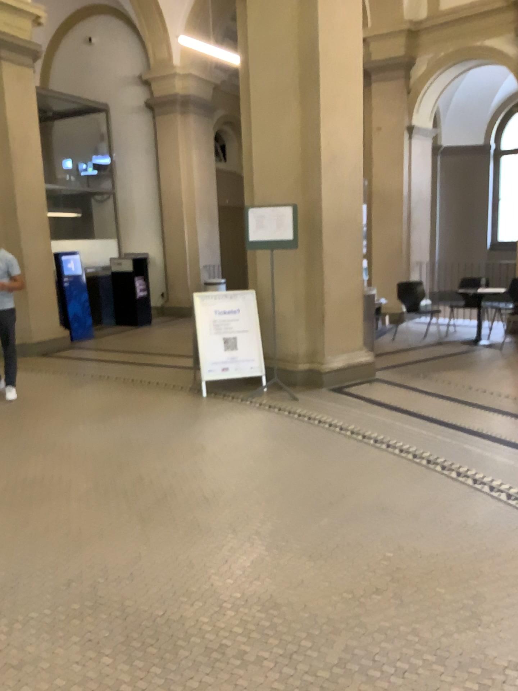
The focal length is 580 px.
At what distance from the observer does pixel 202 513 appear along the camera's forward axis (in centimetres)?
326

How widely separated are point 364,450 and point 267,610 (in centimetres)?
189

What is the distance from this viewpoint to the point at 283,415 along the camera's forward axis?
4926 millimetres

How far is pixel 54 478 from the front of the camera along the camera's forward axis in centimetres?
382

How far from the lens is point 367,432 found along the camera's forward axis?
4.47m

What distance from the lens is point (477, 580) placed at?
2.54 metres

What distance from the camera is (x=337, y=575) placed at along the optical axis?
261 centimetres

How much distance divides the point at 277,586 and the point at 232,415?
98.1 inches

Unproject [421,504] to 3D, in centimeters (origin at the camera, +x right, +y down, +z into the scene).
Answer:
(90, 91, 325)

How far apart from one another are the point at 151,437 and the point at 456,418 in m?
2.45

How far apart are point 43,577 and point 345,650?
1.43 m

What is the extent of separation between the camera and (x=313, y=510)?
3.24 m

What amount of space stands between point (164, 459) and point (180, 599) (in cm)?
167

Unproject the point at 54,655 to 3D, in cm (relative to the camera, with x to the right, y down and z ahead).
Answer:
(-78, 118, 219)

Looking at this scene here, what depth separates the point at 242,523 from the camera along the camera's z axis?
3115 millimetres

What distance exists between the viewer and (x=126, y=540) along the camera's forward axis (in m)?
2.99

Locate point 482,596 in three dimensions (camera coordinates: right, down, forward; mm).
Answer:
(935, 1061, 2430)
